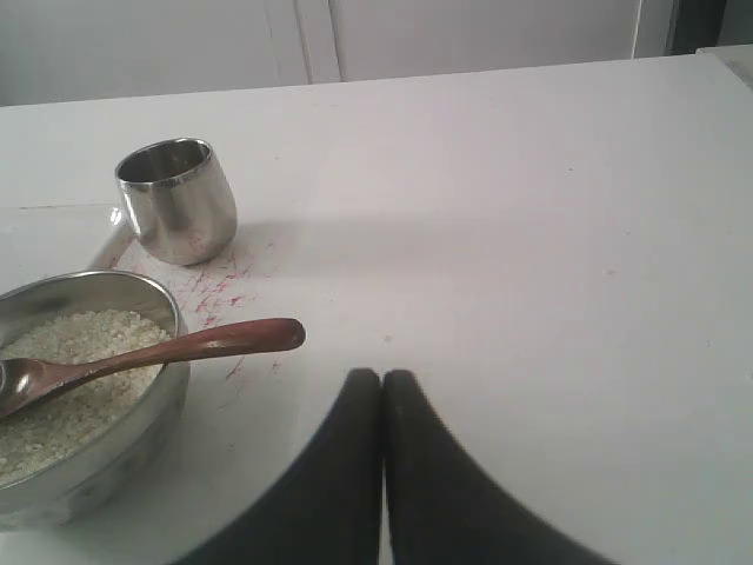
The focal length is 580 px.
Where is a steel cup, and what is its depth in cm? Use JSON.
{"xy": [177, 197], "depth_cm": 40.4}
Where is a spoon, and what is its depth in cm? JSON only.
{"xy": [30, 381], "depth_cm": 29.0}
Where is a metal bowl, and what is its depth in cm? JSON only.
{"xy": [79, 482], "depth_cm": 24.2}
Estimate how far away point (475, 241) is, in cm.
44.0
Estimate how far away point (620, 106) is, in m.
0.60
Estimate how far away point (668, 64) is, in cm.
67.6
